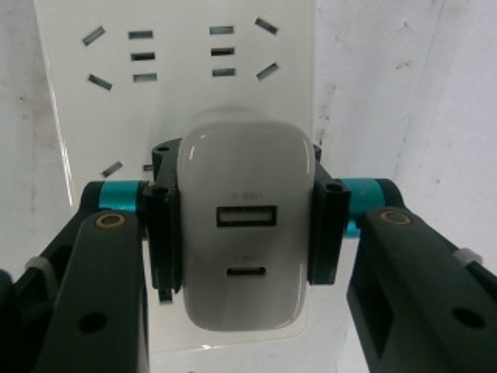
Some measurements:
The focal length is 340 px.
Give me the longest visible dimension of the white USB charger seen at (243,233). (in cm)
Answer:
close to 5.4 centimeters
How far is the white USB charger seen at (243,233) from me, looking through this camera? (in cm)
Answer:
Depth: 8.3 centimeters.
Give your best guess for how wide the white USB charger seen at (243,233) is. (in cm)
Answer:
Roughly 3.1 centimeters.
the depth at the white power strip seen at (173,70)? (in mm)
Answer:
Approximately 107 millimeters.
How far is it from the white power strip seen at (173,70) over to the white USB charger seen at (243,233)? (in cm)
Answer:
Straight line: 5.8 centimeters.
